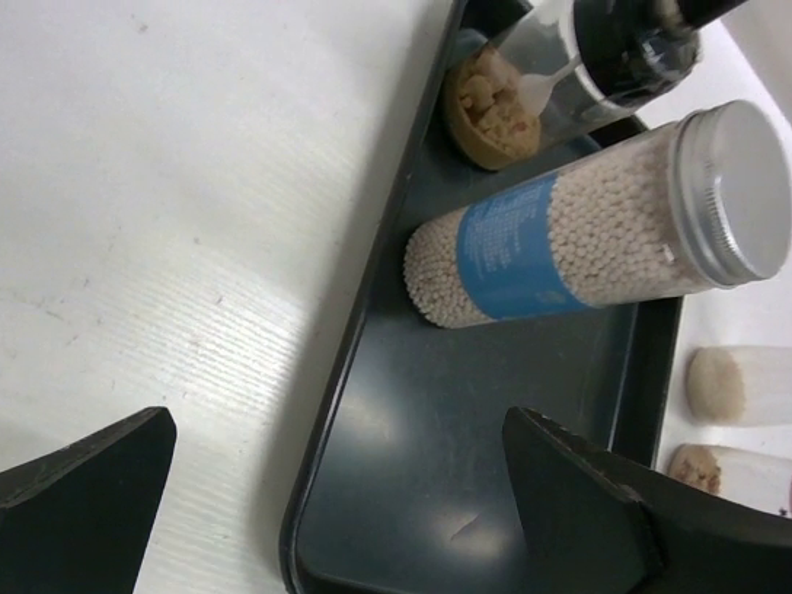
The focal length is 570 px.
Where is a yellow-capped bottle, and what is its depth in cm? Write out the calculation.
Position in the image: (759, 380)
Edge pixels: (757, 347), (757, 425)
Size in pixels = 425 - 347 = 78 px
True size ≈ 5.6 cm
Distance = focal length * true size / size in pixels = 570 * 5.6 / 78 = 40.9 cm
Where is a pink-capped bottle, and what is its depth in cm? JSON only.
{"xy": [759, 485], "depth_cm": 36.7}
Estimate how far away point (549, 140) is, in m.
0.29
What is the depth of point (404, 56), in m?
0.30
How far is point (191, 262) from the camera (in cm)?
23.1
